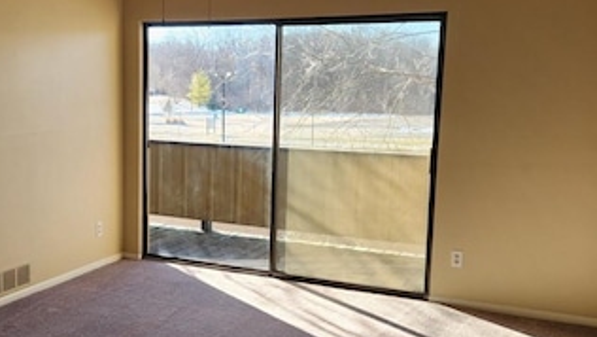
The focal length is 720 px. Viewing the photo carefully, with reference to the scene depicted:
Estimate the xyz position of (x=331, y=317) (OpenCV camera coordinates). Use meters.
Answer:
(0.22, 1.03, 5.09)

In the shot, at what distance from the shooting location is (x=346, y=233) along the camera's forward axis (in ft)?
19.0

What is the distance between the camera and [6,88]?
4883 millimetres

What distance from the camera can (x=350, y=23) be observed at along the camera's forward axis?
559cm

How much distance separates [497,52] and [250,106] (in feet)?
6.24

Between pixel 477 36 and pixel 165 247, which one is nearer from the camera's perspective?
pixel 477 36

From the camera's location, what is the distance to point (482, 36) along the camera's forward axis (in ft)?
17.1

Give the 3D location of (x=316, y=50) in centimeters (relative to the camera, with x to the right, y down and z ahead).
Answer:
(12, -91, 569)

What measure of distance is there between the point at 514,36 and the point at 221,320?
2.75 metres

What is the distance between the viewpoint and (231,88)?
235 inches

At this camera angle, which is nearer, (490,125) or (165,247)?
(490,125)

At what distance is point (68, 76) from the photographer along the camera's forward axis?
18.1 feet

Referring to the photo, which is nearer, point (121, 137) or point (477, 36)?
point (477, 36)

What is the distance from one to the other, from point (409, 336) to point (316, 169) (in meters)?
1.59

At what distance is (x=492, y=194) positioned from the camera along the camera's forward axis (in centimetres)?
532

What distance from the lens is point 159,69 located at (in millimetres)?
6191

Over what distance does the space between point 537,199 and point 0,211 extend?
373 cm

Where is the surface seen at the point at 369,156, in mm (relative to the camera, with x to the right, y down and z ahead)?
(520, -91, 5645)

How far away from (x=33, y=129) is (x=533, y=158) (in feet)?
11.7

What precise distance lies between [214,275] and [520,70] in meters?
2.78

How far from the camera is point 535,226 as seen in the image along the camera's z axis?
5253 mm
